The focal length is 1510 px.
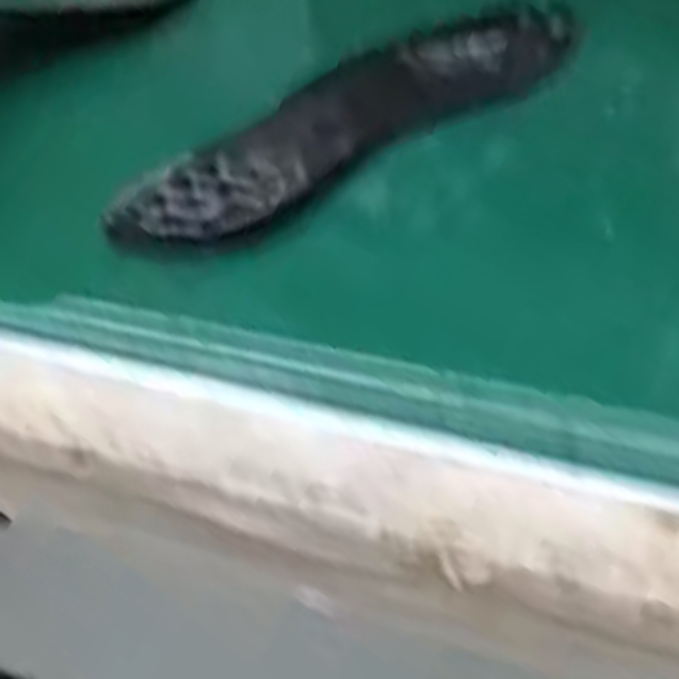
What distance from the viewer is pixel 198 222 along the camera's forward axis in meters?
0.467

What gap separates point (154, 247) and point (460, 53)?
0.200 m

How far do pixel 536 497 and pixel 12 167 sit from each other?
1.277ft

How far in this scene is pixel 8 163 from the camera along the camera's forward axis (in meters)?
0.649

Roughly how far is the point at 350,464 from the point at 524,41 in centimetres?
33.6

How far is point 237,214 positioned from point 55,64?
241 mm

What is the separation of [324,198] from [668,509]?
20.4 cm

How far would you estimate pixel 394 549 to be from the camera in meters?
0.313

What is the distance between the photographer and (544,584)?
0.298 m

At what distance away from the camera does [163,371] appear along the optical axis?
14.90 inches

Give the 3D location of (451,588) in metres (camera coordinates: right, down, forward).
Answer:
(0.023, 0.052, 0.312)

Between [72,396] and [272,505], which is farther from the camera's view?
[72,396]

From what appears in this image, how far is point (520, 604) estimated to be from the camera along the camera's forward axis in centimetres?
30.6

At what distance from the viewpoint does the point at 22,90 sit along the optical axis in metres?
0.666

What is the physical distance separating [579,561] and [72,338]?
0.157 m

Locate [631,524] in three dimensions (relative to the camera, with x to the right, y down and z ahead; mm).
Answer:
(59, 38, 309)

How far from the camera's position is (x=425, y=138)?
53.6 cm

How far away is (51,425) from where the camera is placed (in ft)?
1.177

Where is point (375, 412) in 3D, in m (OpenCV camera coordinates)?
(0.008, 0.017, 0.360)

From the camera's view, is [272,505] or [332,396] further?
[332,396]
